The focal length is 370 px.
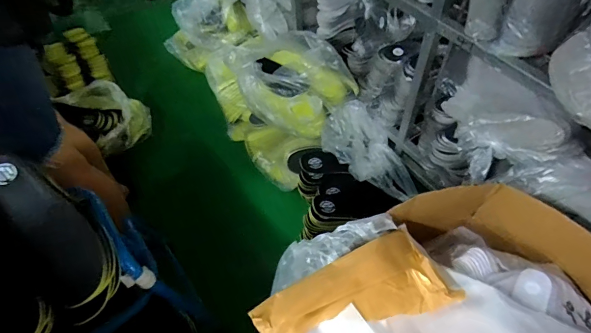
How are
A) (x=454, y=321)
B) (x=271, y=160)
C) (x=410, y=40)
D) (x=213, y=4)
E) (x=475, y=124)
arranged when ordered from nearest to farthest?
(x=454, y=321)
(x=475, y=124)
(x=410, y=40)
(x=271, y=160)
(x=213, y=4)

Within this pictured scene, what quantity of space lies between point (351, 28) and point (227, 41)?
48.0cm

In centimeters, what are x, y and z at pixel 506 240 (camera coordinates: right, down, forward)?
(45.2, 16.0, 78.8)

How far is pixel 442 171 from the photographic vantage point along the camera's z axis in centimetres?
93.9

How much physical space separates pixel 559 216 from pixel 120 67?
5.528 ft

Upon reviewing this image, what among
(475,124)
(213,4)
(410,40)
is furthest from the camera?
(213,4)

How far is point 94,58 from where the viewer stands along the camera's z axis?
133.4 centimetres

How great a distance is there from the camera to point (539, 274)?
24.59 inches

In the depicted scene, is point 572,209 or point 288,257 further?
point 572,209

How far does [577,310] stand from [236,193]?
3.031ft

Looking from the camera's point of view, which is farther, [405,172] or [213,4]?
[213,4]

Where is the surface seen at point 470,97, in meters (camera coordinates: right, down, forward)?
(0.353, -0.138, 0.741)

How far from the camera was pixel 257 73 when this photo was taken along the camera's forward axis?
3.472 feet

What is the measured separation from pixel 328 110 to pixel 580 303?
27.50 inches

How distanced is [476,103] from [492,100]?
0.028m

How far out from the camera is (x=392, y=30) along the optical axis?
92.3 centimetres

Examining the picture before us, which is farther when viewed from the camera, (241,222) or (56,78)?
(56,78)

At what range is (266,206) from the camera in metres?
1.207

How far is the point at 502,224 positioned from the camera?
0.772 metres

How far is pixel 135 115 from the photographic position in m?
1.273

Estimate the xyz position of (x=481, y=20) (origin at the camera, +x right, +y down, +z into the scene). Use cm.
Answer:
(33.4, -26.2, 65.8)

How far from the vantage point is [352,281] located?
56.8cm

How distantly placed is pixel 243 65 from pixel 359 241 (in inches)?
25.54
